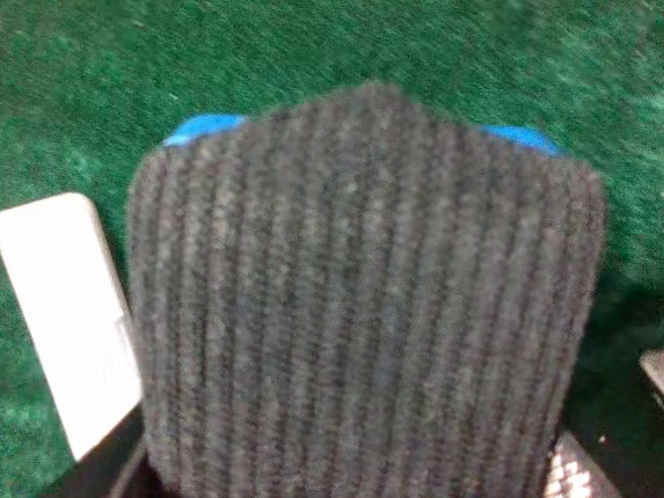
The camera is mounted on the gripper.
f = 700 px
Query: Judge whether the point at (628,247) lies more than 11 centimetres away from the camera. Reply YES or NO.
Result: YES.
Query: Judge whether the point at (519,471) lies more than 5 centimetres away from the camera. Reply YES or NO.
Result: YES.
Query: Judge whether the point at (188,77) lies more than 40 centimetres away from the camera. Reply YES or NO.
Result: NO.
Query: Judge whether the point at (90,126) lies more than 13 centimetres away from the camera. Reply YES or NO.
Result: YES.
Query: Judge whether the point at (4,417) lies more than 20 centimetres away from the camera. Reply YES or NO.
Result: YES.
Query: Judge whether the point at (621,1) lies more than 51 centimetres away from the camera. Reply YES or NO.
Result: NO.
Query: What's the depth to the point at (118,353) (centimeters)? Say it as you would aloud.
Result: Twenty-seven centimetres.
